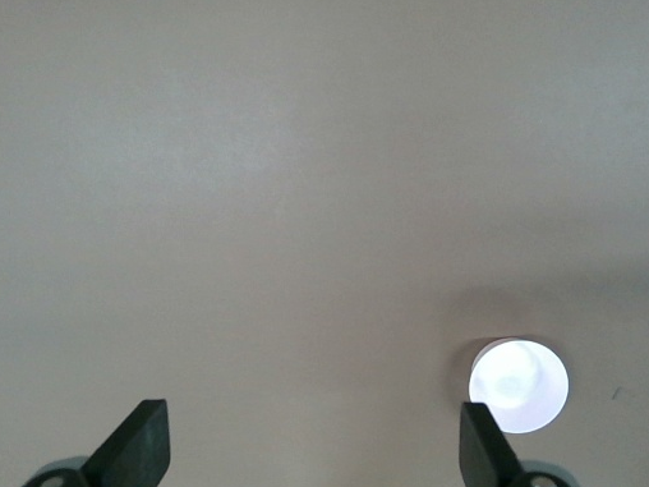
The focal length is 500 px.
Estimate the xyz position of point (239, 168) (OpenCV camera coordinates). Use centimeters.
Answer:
(-10.4, -9.2, 61.1)

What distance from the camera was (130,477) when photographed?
128 mm

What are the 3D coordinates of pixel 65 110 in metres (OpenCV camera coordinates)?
(-0.318, -0.164, 0.619)

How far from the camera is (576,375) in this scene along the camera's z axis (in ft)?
2.004

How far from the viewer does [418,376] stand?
0.628 metres

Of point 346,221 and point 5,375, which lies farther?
point 5,375

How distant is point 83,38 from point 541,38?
542mm

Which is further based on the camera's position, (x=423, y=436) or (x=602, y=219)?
(x=423, y=436)

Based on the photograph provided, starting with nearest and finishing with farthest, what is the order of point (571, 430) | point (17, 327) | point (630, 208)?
point (630, 208) → point (571, 430) → point (17, 327)

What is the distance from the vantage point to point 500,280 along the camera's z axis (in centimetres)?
60.2

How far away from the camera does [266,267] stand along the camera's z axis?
0.625 metres

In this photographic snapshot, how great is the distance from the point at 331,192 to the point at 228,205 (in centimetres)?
12.9

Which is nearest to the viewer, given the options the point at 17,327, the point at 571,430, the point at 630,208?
the point at 630,208

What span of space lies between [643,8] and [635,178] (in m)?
0.192

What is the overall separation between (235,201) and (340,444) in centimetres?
34.4

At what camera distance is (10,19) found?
2.000ft

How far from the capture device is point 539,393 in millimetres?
608

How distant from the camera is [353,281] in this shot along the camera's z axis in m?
0.618

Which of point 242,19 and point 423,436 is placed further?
point 423,436

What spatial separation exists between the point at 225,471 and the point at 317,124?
0.472 metres

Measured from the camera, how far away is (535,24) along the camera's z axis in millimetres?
558

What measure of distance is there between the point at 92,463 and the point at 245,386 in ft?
1.800

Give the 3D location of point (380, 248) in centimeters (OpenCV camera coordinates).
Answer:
(6.9, 0.6, 61.0)
